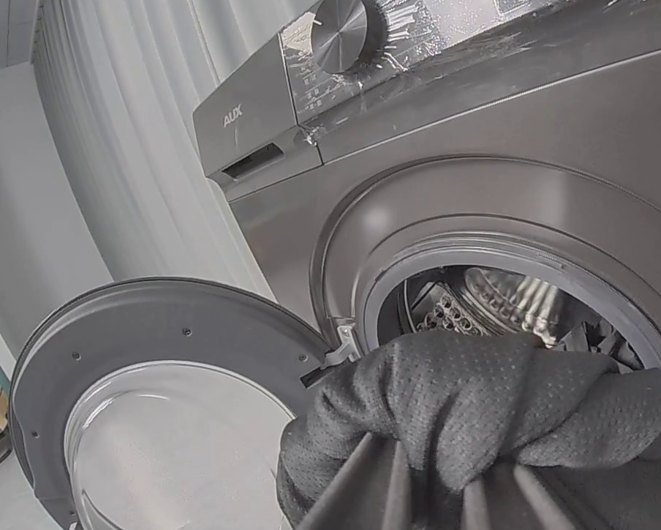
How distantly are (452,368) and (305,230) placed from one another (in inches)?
13.65

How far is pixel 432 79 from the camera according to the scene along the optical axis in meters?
0.22

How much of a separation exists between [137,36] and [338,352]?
171.4cm

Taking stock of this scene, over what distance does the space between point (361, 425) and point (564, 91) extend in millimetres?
197

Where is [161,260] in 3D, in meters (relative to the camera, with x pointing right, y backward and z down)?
(-1.051, -2.370, -0.006)

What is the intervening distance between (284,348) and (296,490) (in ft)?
1.12

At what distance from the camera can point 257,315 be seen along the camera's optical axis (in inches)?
16.98

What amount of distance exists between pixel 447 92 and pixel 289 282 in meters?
0.33

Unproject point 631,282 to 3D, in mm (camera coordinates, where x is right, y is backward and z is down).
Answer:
(198, -204, 19)

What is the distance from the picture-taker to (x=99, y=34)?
178.5cm

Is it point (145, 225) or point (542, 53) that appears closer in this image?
point (542, 53)

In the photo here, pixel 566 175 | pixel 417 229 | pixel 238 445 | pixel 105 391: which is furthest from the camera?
pixel 238 445

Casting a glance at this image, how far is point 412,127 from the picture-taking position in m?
0.25

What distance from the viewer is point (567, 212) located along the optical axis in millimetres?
212

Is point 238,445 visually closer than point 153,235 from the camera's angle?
Yes

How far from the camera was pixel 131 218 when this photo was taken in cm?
248.6

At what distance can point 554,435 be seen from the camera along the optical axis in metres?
0.06

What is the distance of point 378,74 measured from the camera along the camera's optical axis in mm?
236

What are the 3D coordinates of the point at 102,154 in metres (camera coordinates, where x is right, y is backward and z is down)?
(-1.580, -2.426, -0.684)

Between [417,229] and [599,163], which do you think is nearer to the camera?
[599,163]

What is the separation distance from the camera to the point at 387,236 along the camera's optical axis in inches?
13.49

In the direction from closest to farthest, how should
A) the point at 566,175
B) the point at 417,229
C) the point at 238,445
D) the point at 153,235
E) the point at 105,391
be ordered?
the point at 566,175
the point at 417,229
the point at 105,391
the point at 238,445
the point at 153,235

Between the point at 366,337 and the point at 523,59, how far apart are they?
334mm
